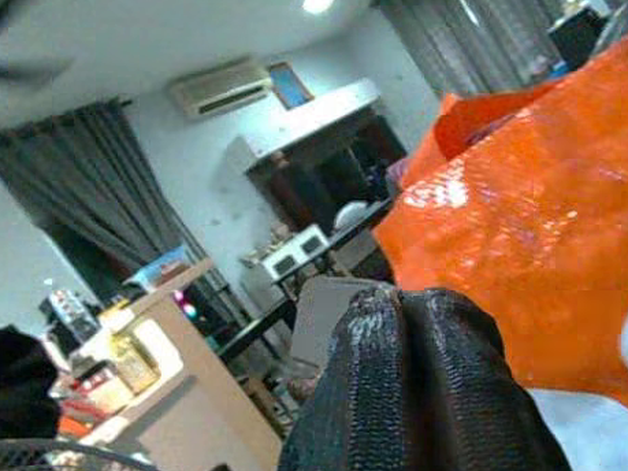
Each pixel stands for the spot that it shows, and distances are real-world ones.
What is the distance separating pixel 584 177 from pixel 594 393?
0.094 meters

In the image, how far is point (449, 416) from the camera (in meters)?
0.061

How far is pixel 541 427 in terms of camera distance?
0.061m

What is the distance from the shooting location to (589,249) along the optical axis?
0.209m

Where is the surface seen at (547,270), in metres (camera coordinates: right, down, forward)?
(0.098, 0.015, 0.226)

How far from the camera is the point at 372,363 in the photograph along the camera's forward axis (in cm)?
6.8

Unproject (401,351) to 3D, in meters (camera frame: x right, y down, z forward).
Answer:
(0.011, 0.015, 0.071)

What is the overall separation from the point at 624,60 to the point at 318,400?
0.171 metres

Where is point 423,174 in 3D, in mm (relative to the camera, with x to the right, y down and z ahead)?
(57, -32, 288)

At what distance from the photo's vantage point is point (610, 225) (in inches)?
7.88

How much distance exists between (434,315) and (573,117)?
15.7 cm

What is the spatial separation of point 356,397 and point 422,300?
0.027 m

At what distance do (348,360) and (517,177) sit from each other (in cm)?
18.5

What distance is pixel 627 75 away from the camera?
0.181 metres

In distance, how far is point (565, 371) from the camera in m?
0.232

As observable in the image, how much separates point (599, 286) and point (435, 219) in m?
0.090

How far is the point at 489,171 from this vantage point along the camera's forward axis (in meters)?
0.244

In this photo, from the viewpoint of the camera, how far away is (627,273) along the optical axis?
19.9 centimetres
